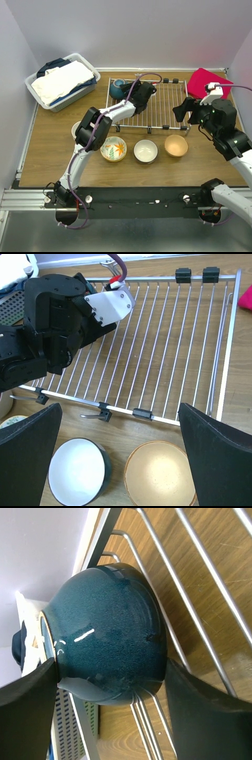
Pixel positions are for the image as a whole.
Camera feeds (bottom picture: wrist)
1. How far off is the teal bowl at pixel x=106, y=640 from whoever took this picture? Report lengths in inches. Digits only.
4.7
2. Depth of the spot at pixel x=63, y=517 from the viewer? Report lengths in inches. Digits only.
12.7
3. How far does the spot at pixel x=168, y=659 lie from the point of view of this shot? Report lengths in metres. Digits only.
0.135
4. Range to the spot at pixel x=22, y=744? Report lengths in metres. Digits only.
0.082
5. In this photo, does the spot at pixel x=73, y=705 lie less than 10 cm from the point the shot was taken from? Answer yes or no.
No
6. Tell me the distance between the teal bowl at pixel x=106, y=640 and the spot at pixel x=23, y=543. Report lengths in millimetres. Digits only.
312
